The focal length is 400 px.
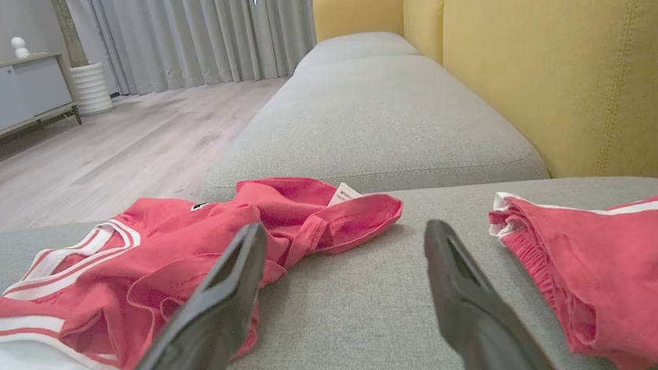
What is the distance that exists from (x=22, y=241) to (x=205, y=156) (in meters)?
1.422

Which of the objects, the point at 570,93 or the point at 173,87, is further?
the point at 173,87

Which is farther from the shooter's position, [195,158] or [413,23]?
[413,23]

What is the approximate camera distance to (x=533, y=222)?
23.6 centimetres

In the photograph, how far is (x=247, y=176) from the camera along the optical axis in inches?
24.90

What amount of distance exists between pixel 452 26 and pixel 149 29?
3123 mm

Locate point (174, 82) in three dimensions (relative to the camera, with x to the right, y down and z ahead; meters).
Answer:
(-1.429, -0.949, 3.749)

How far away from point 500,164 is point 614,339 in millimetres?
455

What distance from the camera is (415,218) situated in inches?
14.49

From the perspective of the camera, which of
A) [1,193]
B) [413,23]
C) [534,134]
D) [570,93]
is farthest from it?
[413,23]

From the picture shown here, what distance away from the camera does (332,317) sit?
10.01 inches

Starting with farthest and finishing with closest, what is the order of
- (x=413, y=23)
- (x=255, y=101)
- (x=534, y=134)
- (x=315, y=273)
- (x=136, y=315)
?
(x=255, y=101)
(x=413, y=23)
(x=534, y=134)
(x=315, y=273)
(x=136, y=315)

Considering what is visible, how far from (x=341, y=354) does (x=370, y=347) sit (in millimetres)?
18

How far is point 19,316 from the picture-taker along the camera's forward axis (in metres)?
0.268

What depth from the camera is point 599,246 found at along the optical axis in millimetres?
236

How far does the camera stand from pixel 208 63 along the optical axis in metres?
3.662

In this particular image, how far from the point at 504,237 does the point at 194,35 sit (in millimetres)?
3775

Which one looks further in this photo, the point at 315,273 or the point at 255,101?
the point at 255,101

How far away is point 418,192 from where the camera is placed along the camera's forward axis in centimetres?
42.8

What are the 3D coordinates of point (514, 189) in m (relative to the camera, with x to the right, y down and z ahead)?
(0.201, 0.006, 0.424)

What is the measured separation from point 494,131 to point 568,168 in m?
0.129

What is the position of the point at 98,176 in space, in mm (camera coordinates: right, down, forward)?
(-1011, -33, 1757)

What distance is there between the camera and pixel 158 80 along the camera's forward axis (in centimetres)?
374.9
